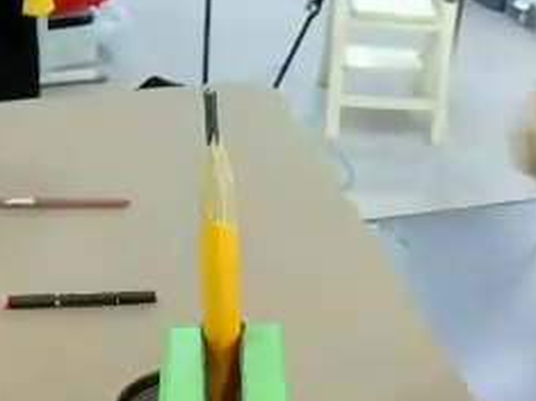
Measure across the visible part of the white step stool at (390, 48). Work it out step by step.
Actual size ≈ 44.6 cm
Edges: (327, 43), (452, 54)
Size in the image = √((452 − 327)² + (54 − 43)²) = 125 px
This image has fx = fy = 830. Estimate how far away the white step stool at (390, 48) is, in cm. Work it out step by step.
Depth = focal length × actual size / size in the image = 830 × 44.6 / 125 = 296.1 cm
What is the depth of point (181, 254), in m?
0.768
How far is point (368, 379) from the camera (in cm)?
62.8
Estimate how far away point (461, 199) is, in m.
2.556
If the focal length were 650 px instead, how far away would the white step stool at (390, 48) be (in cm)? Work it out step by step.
Depth = focal length × actual size / size in the image = 650 × 44.6 / 125 = 231.9 cm
